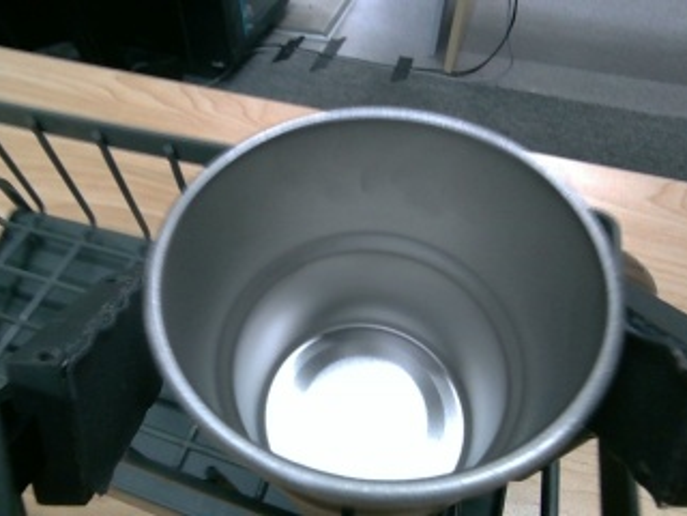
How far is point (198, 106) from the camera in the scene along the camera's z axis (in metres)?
0.324

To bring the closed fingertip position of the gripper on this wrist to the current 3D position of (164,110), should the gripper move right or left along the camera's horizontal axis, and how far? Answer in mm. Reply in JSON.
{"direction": "left", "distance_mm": 128}

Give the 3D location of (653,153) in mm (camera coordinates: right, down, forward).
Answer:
(785, -265, 1227)

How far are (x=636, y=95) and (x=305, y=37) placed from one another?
3.367ft

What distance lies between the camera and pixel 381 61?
1.501 metres

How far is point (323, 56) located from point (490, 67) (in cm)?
52.6

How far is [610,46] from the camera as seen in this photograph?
4.997 ft

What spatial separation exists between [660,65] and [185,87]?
1.612m

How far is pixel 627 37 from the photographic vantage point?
1548 millimetres

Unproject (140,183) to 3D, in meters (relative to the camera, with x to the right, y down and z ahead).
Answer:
(-0.124, -0.045, 0.277)

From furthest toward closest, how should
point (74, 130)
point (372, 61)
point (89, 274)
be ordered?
1. point (372, 61)
2. point (89, 274)
3. point (74, 130)

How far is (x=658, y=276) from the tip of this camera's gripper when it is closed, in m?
0.195

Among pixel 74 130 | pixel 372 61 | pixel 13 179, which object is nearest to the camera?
pixel 74 130

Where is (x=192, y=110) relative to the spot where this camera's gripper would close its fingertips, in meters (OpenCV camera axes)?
(-0.108, -0.110, 0.208)

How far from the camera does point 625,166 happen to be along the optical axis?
1.201 meters

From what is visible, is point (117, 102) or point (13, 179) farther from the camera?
point (117, 102)

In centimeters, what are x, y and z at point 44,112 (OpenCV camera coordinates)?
(-10.5, -5.1, 15.6)

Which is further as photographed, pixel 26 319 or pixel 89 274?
pixel 89 274

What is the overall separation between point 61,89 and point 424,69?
51.39 inches

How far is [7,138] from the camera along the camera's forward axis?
30.3cm

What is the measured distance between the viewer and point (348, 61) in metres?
1.504

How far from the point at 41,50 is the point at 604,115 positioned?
155.9 cm

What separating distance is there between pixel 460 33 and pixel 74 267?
1.491 m

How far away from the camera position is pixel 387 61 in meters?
1.500

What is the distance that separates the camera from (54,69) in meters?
0.353

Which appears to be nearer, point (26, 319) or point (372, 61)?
point (26, 319)
